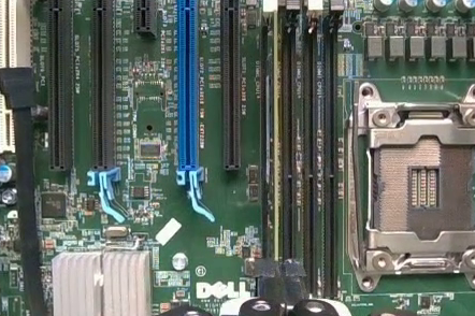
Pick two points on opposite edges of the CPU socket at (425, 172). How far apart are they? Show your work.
True size ≈ 8.3 cm
Opposite edges: (425, 104), (425, 273)
Size in the image = 273 - 104 = 169 px
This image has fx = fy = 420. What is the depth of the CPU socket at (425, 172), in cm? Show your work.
Depth = focal length × true size / size in the image = 420 × 8.3 / 169 = 20.6 cm
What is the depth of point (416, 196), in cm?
21.0
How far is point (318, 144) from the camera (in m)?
0.209
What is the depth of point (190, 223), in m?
0.210
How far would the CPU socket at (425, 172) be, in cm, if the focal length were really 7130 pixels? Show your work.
Depth = focal length × true size / size in the image = 7130 × 8.3 / 169 = 350.2 cm
